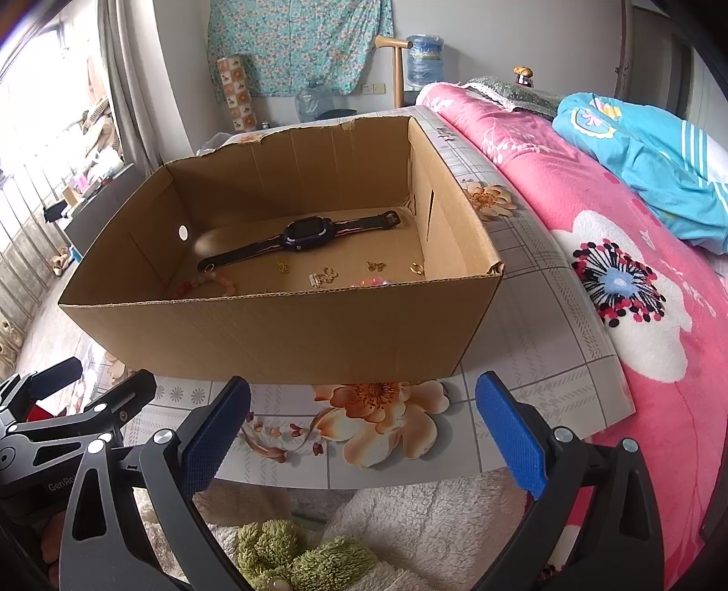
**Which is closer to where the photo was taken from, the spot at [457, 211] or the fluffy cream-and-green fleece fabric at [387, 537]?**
spot at [457, 211]

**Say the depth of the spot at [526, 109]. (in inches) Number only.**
21.6

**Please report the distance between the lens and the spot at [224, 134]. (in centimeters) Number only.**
151.8

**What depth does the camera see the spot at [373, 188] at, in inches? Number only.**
11.9

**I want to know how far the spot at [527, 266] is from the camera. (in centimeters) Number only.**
23.0

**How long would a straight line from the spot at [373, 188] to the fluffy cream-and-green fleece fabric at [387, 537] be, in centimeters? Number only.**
35.0

